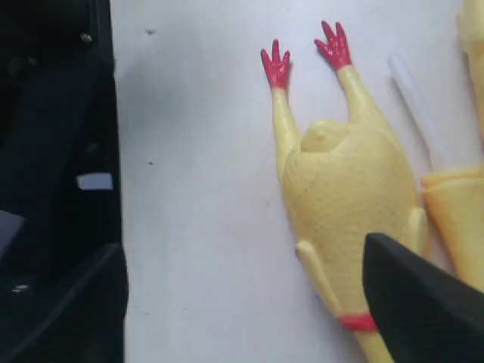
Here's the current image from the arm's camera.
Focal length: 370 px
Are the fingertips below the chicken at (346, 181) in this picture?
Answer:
yes
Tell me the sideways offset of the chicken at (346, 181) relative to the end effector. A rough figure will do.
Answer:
6 centimetres right
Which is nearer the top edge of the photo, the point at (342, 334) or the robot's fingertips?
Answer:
the robot's fingertips
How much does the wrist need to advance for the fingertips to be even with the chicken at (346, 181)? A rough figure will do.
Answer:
approximately 10 centimetres
